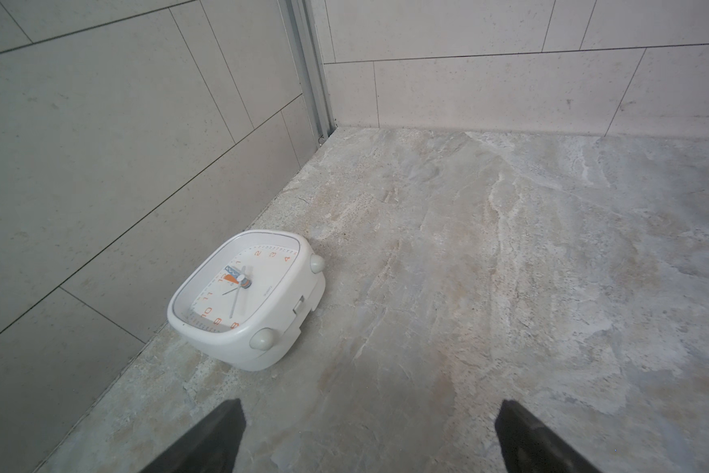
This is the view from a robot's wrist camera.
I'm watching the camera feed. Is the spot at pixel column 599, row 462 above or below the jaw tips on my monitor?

Below

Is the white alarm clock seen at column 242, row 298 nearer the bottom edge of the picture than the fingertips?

No

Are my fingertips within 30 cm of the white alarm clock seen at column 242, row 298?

Yes

